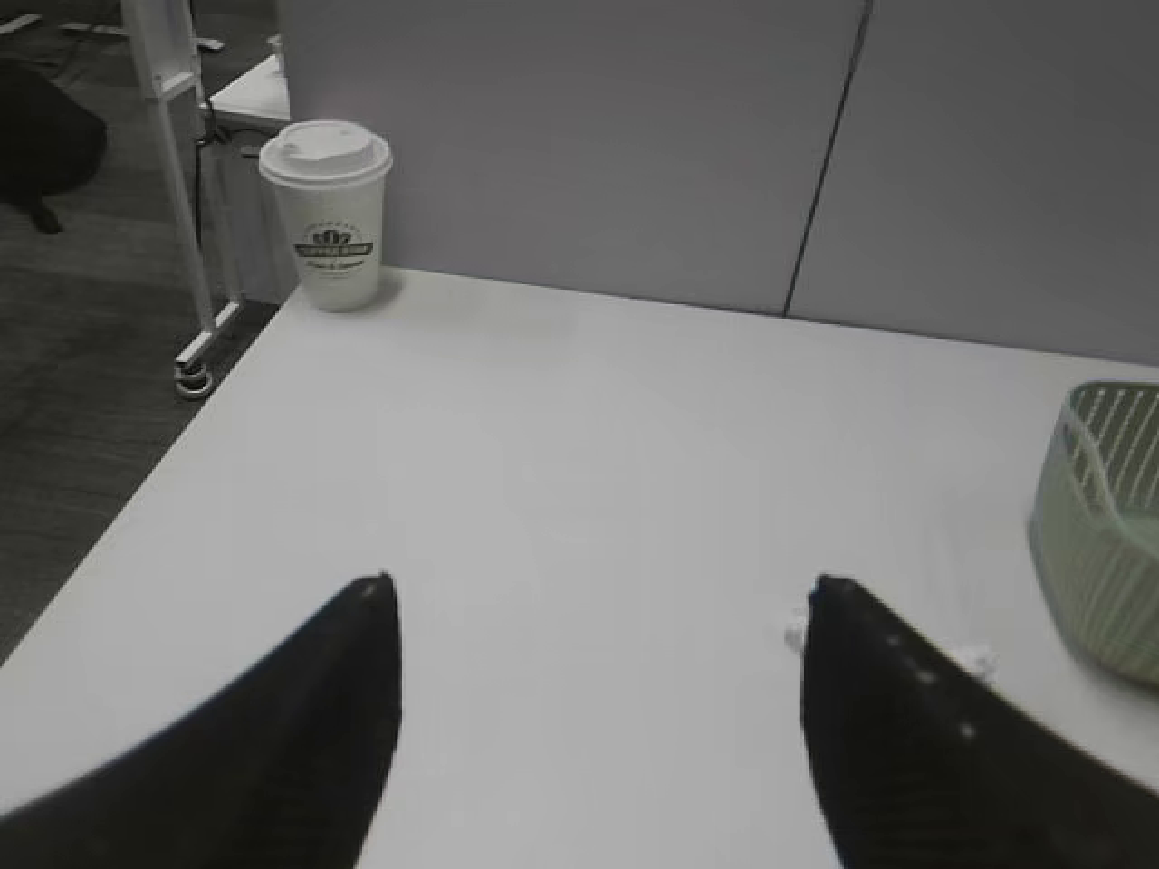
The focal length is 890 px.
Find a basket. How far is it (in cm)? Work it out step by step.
Location: (1096, 506)
Edge pixels: (1094, 382), (1094, 658)
Span in pixels = 658 − 382 = 276 px
Actual span ≈ 15.9 cm
Depth = focal length × actual span / span in pixels = 890 × 15.9 / 276 = 51.3 cm
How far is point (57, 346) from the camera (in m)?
1.709
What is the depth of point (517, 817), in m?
0.391
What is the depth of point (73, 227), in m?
2.064
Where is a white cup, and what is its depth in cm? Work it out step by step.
Location: (328, 167)
Edge pixels: (325, 122), (325, 308)
Span in pixels = 308 − 122 = 186 px
Actual span ≈ 13.4 cm
Depth = focal length × actual span / span in pixels = 890 × 13.4 / 186 = 64.1 cm
